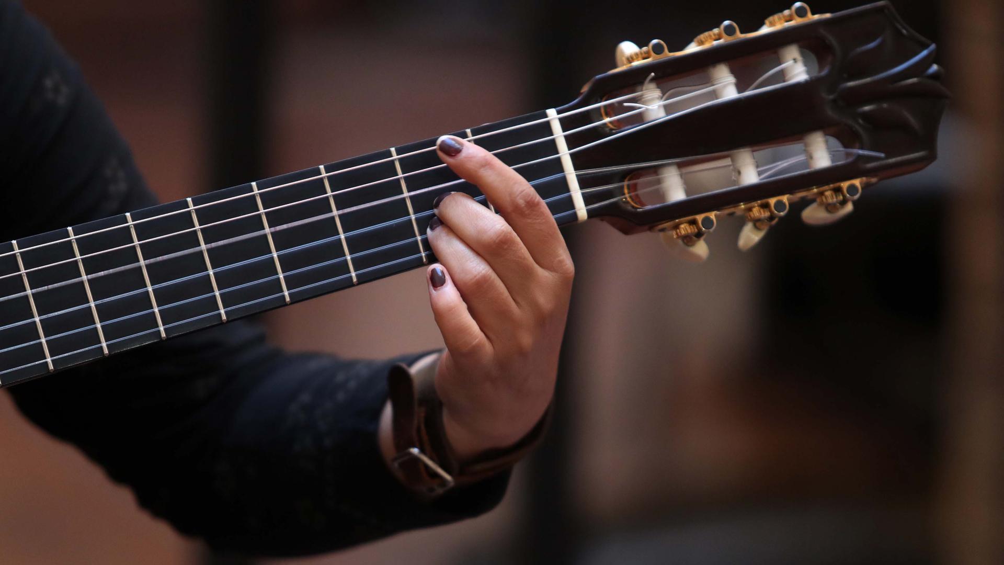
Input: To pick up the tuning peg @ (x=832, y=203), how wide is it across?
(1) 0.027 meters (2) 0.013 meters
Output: 2
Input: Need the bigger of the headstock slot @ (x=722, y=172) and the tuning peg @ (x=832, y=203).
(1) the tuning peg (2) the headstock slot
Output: 2
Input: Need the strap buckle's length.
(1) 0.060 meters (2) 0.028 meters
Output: 2
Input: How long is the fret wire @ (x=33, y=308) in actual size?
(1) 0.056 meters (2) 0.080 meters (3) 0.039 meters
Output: 1
